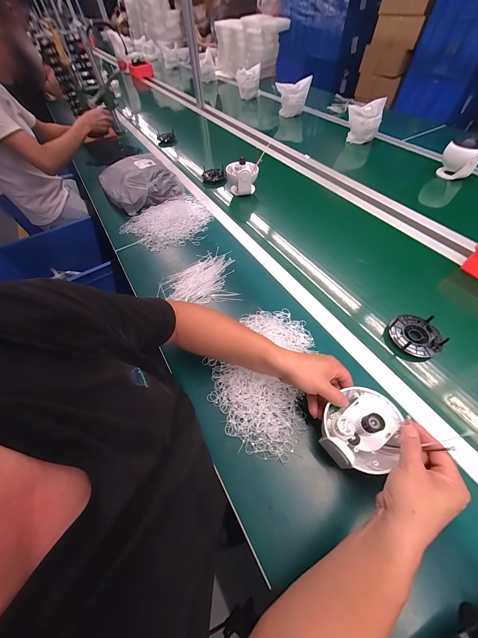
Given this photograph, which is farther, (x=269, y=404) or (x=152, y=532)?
(x=269, y=404)

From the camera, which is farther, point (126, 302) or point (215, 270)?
point (215, 270)

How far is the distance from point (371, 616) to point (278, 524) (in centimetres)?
14.6

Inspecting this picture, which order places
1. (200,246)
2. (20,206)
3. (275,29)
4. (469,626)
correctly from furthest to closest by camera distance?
(275,29)
(20,206)
(200,246)
(469,626)

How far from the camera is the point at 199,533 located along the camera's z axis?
259mm

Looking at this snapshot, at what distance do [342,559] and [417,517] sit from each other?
0.10 metres

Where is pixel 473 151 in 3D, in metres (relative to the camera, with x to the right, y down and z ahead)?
(0.806, -0.575, 0.789)

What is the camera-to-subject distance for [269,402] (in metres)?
0.43

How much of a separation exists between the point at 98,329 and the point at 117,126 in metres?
1.28

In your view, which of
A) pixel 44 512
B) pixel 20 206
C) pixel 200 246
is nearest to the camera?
pixel 44 512

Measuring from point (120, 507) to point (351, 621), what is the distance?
0.25 metres

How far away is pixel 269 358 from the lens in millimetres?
367

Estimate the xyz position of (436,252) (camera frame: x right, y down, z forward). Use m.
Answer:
(0.562, -0.188, 0.652)

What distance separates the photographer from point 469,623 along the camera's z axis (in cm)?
27.4

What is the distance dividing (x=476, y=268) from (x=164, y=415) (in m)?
0.79

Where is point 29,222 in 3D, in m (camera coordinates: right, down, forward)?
(-1.058, -0.488, 1.159)

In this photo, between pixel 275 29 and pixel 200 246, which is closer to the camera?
pixel 200 246

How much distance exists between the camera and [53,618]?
13.6 cm

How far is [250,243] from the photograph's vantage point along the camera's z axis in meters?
0.77

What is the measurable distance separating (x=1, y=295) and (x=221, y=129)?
5.001ft

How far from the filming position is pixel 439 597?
0.30 metres

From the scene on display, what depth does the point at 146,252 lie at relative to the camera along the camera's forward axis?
2.342ft

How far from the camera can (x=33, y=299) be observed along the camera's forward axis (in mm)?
216
